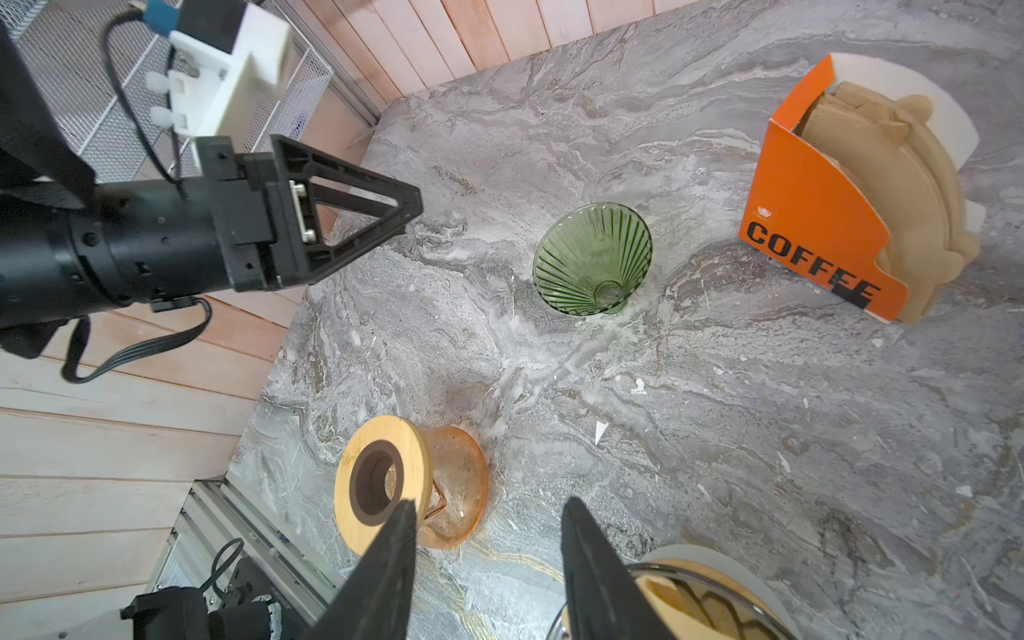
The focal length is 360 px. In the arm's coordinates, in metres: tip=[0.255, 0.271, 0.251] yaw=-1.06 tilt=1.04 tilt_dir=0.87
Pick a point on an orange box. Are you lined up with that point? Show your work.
Orange box: pixel (815, 222)
Spot straight below the gripper: (642, 509)
Gap right in the picture: about 0.148 m
Gap up in the picture: about 0.156 m
Picture right, in the arm's axes = (cos(yaw), sin(yaw)) = (cos(-1.06), sin(-1.06)) = (0.489, -0.872)
Picture up, in the arm's axes = (-sin(yaw), cos(yaw)) = (0.872, 0.489)
Move = gap right * picture right + gap up * picture up = 0.148 * (0.489, -0.872) + 0.156 * (0.872, 0.489) = (0.208, -0.053) m
Target = tip + move = (0.255, 0.271) + (0.208, -0.053) = (0.463, 0.218) m
Distance to move = sqrt(0.208^2 + (-0.053)^2) = 0.215 m
Lined up (within 0.02 m)? 0.215 >= 0.02, so no
